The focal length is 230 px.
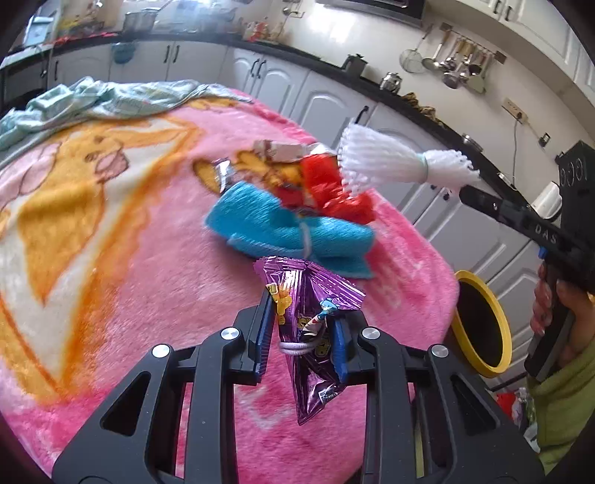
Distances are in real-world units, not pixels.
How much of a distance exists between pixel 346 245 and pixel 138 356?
7.67 inches

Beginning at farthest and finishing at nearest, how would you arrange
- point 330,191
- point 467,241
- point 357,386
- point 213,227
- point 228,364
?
1. point 467,241
2. point 330,191
3. point 213,227
4. point 357,386
5. point 228,364

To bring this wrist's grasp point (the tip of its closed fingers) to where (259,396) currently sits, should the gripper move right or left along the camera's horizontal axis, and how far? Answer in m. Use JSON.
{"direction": "left", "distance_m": 0.025}

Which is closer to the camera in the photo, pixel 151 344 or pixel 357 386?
pixel 151 344

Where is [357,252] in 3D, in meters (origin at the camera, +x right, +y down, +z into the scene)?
(0.060, 0.016, 0.223)

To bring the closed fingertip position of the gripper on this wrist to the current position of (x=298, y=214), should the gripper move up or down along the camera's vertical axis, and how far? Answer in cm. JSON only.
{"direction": "up", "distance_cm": 5.6}

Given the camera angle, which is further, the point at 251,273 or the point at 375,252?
the point at 375,252

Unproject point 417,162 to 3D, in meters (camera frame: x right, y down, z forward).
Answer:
(0.097, -0.061, 0.161)

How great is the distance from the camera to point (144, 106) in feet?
0.986

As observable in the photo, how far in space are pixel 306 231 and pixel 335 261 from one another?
0.047 metres

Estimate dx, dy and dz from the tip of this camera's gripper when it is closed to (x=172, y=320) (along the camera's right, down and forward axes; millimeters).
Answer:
(-85, 22, 2)

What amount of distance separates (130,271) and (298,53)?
1.484m

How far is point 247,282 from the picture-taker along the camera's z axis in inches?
7.06

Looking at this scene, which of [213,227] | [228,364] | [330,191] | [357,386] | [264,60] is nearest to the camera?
[228,364]

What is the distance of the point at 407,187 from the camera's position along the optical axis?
0.802 m

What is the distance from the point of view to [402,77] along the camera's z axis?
104.9 centimetres

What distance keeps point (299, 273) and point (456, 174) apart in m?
0.168

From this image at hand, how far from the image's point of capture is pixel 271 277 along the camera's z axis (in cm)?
10.7

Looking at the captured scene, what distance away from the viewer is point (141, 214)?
17.8 centimetres

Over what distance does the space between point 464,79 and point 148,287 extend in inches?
59.32

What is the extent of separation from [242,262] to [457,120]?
1389 mm

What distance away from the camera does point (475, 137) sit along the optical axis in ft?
2.951

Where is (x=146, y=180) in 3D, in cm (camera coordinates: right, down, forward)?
(-16.5, -6.2, 20.6)

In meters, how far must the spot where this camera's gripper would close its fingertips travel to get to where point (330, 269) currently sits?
0.086

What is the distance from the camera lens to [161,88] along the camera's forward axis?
370 millimetres

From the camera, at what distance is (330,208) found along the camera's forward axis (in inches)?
9.71

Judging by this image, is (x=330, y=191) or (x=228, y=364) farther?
(x=330, y=191)
